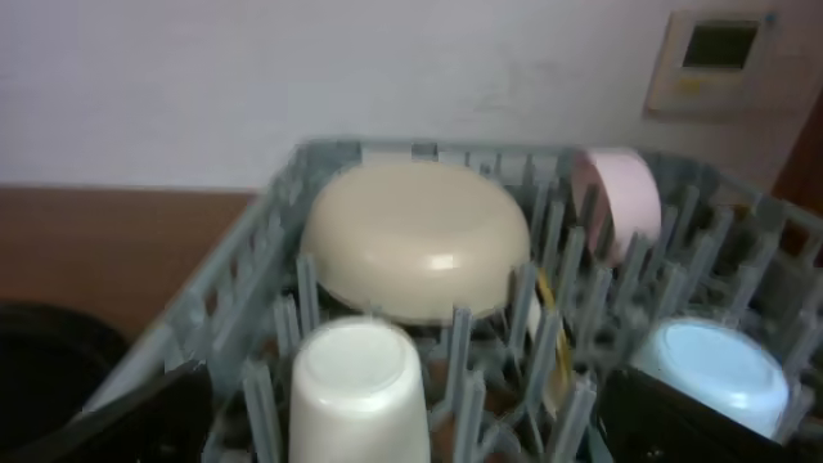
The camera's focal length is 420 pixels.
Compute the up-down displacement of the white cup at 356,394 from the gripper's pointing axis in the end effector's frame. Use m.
0.062 metres down

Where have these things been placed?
In a gray dish rack with upright prongs

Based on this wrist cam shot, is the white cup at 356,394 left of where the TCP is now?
yes

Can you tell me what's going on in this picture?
A slightly blurry view shows a few pale, upturned dishes and a pink item sitting in a gray drying rack, with a white wall and a small wall-mounted panel behind.

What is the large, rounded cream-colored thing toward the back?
It looks like an upside-down cream-colored bowl.

